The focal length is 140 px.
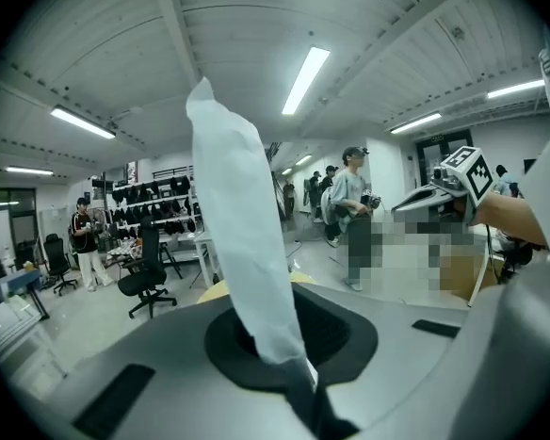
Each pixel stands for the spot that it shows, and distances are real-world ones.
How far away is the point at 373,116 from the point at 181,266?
5316 millimetres

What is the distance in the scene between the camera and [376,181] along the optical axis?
2807mm

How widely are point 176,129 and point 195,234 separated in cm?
225.8

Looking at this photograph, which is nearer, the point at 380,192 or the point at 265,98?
the point at 265,98

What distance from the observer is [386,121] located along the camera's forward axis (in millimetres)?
2492

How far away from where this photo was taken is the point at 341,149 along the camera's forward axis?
11.483 feet

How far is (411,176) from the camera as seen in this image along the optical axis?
10.307 ft

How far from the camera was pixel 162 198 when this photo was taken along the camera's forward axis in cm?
238.4

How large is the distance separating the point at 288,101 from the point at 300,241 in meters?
2.950

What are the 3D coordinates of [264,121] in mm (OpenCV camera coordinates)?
(-250, -2138, 2700)

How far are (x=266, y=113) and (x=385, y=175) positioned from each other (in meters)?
3.094

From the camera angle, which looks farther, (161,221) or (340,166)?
(340,166)

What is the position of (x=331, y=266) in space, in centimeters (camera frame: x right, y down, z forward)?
(90.0, 75.3, 215.5)

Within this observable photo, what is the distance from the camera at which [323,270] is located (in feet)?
6.756

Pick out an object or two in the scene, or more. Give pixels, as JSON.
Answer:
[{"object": "paper", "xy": [240, 230]}]

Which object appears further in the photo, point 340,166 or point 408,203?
point 340,166

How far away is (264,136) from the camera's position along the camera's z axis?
123.54 inches

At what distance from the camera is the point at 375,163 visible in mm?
2775
